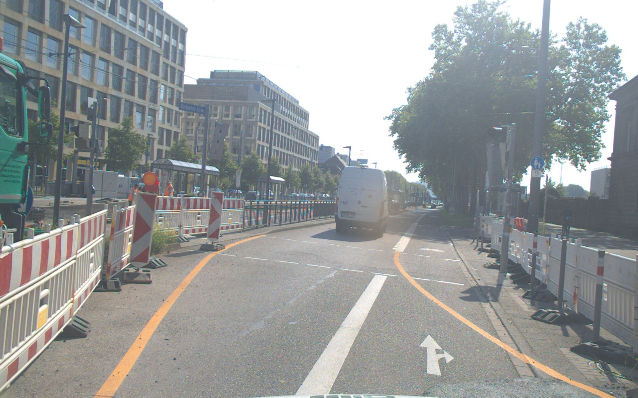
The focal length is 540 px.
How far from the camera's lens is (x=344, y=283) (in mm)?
9275

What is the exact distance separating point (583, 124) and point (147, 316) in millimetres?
45839

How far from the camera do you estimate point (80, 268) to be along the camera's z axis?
5509 millimetres

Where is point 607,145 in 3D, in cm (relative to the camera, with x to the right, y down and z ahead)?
(2447, -415, 4636)

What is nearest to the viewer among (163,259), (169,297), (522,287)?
(169,297)

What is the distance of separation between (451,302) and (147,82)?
70.1m

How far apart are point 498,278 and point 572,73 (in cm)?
3460

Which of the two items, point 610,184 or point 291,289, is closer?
point 291,289

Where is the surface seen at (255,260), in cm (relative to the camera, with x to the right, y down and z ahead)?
(-144, 130, 1119)

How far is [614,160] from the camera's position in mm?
38547

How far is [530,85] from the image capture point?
37.9 metres

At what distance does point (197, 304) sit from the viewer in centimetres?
687

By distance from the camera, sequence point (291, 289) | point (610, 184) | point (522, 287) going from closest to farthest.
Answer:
point (291, 289), point (522, 287), point (610, 184)

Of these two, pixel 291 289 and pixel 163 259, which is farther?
pixel 163 259

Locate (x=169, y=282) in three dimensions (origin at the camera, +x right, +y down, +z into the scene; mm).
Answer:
(-2347, 1253, 8148)

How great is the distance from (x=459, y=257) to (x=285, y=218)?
8.29m

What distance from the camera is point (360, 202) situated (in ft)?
68.3

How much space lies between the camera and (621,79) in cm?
4160

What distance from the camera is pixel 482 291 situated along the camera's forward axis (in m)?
9.87

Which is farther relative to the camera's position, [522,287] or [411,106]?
[411,106]

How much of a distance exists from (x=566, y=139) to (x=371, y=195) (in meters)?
31.6

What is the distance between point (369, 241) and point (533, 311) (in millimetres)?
10593

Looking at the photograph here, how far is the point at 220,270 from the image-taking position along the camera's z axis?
31.7ft
